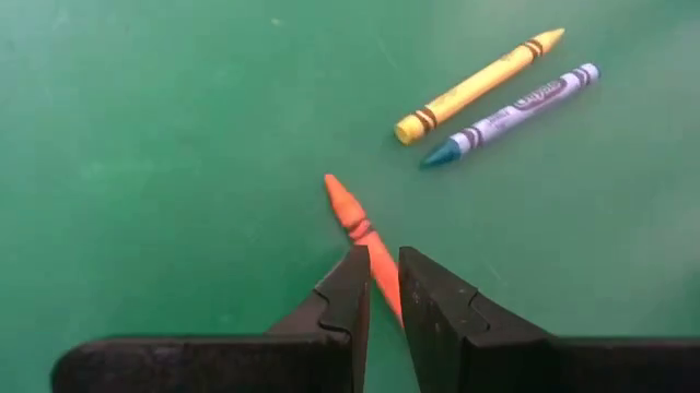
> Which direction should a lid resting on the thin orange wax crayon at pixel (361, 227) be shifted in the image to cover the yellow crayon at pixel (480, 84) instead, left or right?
right
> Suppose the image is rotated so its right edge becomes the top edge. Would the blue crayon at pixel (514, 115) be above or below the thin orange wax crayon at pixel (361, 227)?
above
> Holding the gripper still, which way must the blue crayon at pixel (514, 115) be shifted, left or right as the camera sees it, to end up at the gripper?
left
